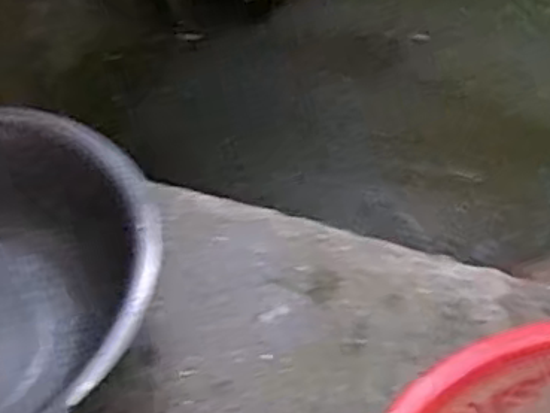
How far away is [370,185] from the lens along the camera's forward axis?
189.0cm

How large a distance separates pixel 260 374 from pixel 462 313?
0.174 m

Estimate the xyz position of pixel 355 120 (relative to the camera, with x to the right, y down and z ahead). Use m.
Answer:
(0.197, -0.207, 1.967)

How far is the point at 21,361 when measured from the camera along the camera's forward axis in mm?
686

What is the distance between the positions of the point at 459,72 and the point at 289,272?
1.362 meters

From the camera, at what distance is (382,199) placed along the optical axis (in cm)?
185.7

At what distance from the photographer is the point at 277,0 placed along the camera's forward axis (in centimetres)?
204.4

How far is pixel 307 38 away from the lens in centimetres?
204.0

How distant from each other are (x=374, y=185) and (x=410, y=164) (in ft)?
0.316

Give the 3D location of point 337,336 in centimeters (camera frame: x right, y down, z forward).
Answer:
(5.4, 10.7, 69.0)

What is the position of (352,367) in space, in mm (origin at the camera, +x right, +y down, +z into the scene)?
(64, 129, 669)

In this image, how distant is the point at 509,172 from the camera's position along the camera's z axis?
1915 millimetres

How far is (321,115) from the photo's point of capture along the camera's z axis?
6.502 ft

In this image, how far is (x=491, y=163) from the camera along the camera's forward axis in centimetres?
191.4

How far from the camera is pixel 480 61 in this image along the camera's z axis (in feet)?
6.456
